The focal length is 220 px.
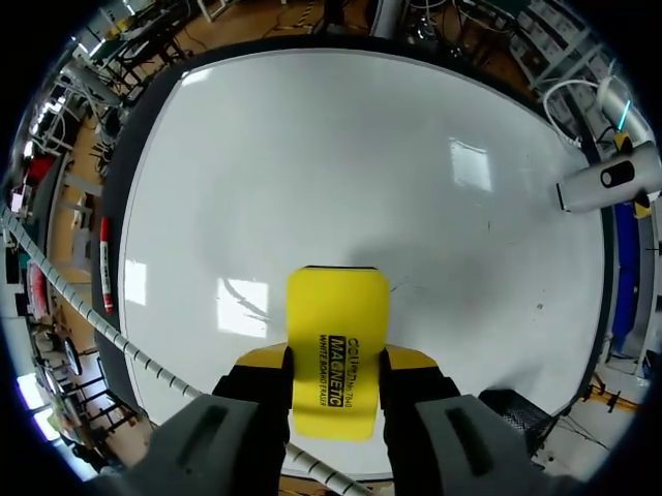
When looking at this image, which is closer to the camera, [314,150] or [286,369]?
[286,369]

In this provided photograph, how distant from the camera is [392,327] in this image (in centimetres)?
18.3

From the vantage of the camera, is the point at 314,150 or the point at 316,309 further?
the point at 314,150

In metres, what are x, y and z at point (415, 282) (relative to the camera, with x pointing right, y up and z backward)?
(0.071, -0.027, -0.185)

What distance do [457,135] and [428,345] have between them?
0.753ft

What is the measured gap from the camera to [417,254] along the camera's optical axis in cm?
18.7

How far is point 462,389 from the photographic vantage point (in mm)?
178

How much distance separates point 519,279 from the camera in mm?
185

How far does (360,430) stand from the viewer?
0.10 metres

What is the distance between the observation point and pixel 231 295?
0.18m

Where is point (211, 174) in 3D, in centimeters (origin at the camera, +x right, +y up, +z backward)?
(-13.2, 8.3, -19.2)

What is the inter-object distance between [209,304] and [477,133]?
35.6 cm

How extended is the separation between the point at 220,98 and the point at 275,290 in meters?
0.25

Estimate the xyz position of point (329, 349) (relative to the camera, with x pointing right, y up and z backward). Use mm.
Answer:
(-4, -49, -103)

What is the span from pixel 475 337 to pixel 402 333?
0.09 metres

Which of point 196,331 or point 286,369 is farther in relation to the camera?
point 196,331

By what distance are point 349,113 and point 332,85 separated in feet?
0.17

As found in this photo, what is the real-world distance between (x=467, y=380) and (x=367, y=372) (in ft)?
0.55

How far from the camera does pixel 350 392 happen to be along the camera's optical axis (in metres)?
0.10

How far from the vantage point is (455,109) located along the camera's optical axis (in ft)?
0.65

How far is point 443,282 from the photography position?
185 mm
